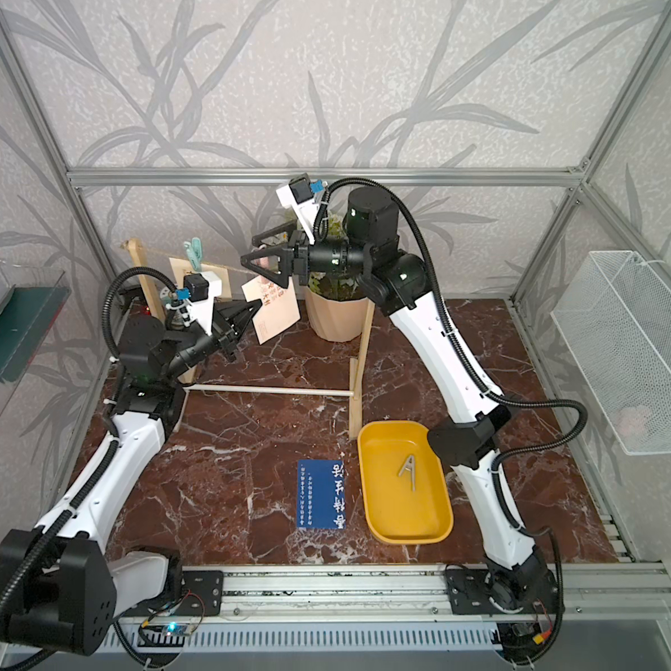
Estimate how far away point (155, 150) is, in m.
0.93
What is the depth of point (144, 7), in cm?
73.4
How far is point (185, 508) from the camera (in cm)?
84.9
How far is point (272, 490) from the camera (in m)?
0.87
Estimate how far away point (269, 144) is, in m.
0.92
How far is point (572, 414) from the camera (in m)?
1.04
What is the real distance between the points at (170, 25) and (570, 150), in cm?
87.8
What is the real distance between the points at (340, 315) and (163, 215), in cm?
51.8
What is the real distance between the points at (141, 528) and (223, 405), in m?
0.31
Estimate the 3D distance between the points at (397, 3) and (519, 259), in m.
0.73
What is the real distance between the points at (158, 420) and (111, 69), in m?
0.70
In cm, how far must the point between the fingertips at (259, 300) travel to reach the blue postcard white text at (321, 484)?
43.4
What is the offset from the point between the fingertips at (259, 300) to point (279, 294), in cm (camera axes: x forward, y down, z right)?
2.1, -1.3, 3.4
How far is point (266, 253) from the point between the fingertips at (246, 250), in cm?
6.5
